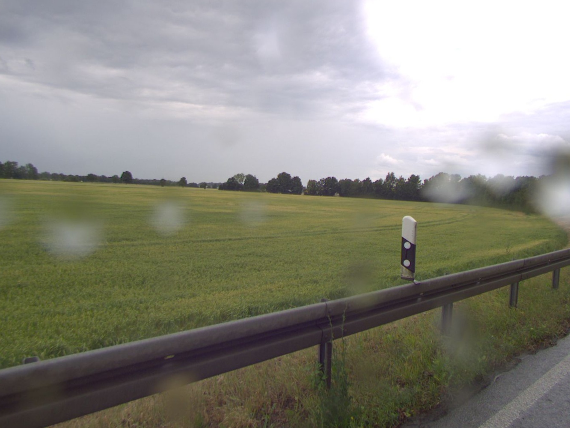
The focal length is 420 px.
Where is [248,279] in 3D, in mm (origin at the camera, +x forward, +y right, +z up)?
(13159, -1126, -1951)

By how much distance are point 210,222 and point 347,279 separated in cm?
2312

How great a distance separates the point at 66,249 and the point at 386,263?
12.9 metres

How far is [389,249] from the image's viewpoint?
23.2 meters

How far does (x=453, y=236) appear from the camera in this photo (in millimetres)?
33106

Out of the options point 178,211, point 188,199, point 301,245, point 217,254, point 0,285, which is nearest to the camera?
point 0,285

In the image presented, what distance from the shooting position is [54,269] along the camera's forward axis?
12973 mm

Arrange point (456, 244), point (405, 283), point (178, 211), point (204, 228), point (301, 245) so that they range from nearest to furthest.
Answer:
point (405, 283) → point (301, 245) → point (456, 244) → point (204, 228) → point (178, 211)

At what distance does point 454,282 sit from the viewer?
50.3ft

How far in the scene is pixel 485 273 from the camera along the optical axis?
17127mm

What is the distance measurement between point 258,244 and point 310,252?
3.52 meters

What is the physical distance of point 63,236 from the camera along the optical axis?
21.6 metres

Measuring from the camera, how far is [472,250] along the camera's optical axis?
23.2 metres

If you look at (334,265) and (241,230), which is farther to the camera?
(241,230)

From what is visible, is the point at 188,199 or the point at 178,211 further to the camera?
the point at 188,199

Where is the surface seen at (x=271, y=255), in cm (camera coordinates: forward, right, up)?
(1878, -61, -176)

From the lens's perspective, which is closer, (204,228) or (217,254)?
(217,254)

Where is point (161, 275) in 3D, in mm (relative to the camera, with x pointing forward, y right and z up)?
(12970, -3791, -1822)

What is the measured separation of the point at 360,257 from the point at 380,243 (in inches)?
252

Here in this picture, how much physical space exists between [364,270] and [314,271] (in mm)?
1985

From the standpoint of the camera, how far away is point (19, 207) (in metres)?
40.0

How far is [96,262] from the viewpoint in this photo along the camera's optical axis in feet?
47.1

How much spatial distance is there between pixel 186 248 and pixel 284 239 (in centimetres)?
719
